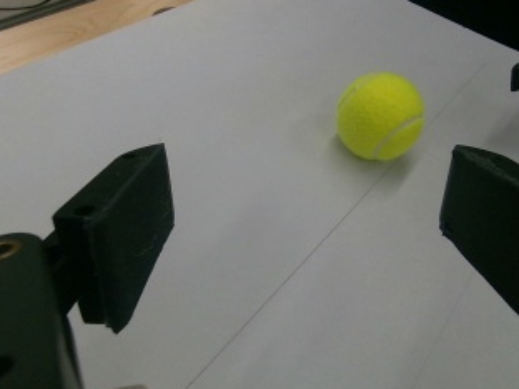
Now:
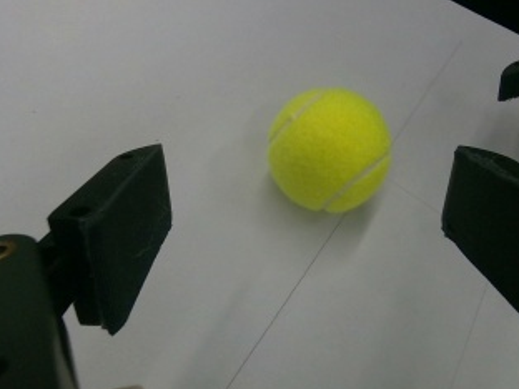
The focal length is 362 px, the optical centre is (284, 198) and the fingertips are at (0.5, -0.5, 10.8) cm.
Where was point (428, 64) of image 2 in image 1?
[457, 75]
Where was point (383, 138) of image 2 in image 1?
[419, 103]
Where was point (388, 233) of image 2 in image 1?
[421, 184]
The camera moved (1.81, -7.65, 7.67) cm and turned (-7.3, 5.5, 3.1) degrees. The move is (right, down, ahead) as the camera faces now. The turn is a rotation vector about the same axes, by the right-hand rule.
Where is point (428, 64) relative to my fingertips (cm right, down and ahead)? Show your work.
Same point in image 1: (457, 75)
Lens distortion: small
Without the rotation = (457, 75) rotated by (7.3, -5.5, -3.1) degrees = (416, 19)
Disparity in y = 19 - 64 = -45 px
Pixels from centre = 19 - 198 = -179 px
Depth = (focal length * move down - pixels from centre * move ahead) / disparity = (362 * (-7.65) - (-179) * 7.67) / (-45) = (-2769.3 - (-1372.93)) / (-45) = -1396.37 / (-45) = 31.0 cm
Right of the camera: about 12.5 cm
Down from the camera: about -11.6 cm
Offset = (right, down, depth) - fingertips = (12.5, -11.6, 31.0) - (0.5, -0.5, 10.8) = (12.0, -11.1, 20.2) cm
Between the fingers? no
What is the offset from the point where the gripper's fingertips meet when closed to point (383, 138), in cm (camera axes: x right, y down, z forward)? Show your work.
Same point in image 1: (419, 103)
Lens distortion: small
Without the rotation = (419, 103) rotated by (7.3, -5.5, -3.1) degrees = (379, 49)
Disparity in y = 49 - 138 = -89 px
Pixels from centre = 49 - 198 = -149 px
Depth = (focal length * move down - pixels from centre * move ahead) / disparity = (362 * (-7.65) - (-149) * 7.67) / (-89) = (-2769.3 - (-1142.83)) / (-89) = -1626.47 / (-89) = 18.3 cm
Right of the camera = (x - centre x) * depth / focal length = (383 - 284) * 18.3 / 362 = 5.0 cm
Down from the camera = (y - centre y) * depth / focal length = (138 - 198) * 18.3 / 362 = -3.0 cm
Offset = (right, down, depth) - fingertips = (5.0, -3.0, 18.3) - (0.5, -0.5, 10.8) = (4.5, -2.5, 7.5) cm
Between the fingers? no
